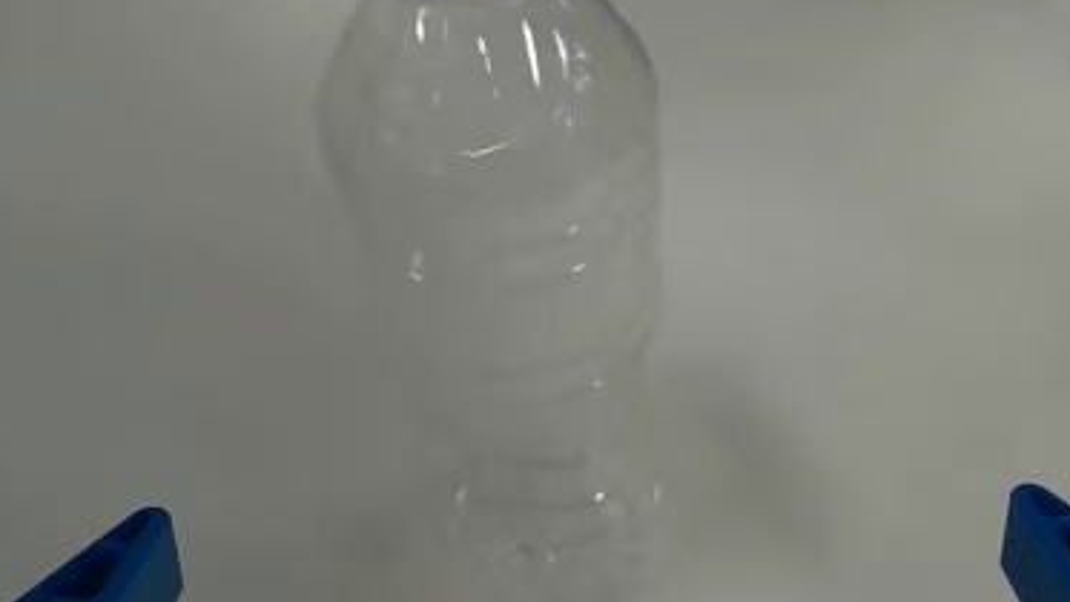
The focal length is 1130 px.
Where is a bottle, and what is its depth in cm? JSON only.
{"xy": [494, 147], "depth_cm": 19.1}
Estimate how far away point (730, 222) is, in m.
0.41
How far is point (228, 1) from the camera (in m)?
0.53
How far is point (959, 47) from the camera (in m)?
0.49
